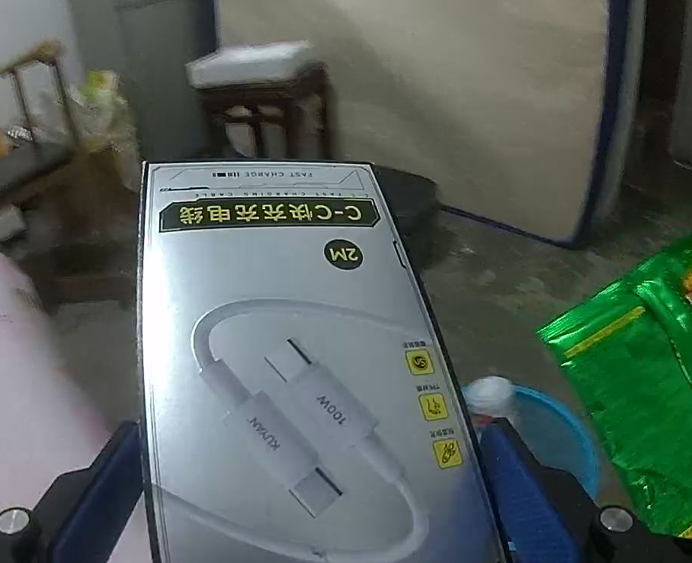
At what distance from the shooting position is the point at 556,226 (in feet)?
4.166

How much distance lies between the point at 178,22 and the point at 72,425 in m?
1.864

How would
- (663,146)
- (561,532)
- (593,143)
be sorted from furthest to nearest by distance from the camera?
(663,146), (593,143), (561,532)

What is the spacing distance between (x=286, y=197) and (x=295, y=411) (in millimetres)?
72

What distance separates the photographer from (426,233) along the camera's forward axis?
1212 millimetres

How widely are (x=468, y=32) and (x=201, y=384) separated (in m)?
1.304

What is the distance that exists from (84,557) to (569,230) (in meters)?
1.393

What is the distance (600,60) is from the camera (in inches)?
38.01

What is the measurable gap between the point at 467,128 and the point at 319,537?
4.418 ft

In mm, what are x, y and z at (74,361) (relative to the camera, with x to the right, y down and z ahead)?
(-670, 192, 1004)

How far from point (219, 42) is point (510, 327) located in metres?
1.572

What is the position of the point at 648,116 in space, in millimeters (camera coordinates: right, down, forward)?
(1225, -674, 1515)

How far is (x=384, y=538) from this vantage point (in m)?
0.089

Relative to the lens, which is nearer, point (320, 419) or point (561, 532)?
point (561, 532)

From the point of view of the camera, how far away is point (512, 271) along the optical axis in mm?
1204

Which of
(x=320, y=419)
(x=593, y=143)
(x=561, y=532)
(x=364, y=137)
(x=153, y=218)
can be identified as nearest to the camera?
(x=561, y=532)

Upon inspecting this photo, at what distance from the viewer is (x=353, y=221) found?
147mm

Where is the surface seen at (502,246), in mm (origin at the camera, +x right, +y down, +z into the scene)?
(454, -105, 1300)

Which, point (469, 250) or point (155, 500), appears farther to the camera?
point (469, 250)

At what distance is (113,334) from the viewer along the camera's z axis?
3.551ft

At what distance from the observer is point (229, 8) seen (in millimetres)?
1575

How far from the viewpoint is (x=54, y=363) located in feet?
1.174

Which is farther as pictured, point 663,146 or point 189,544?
point 663,146
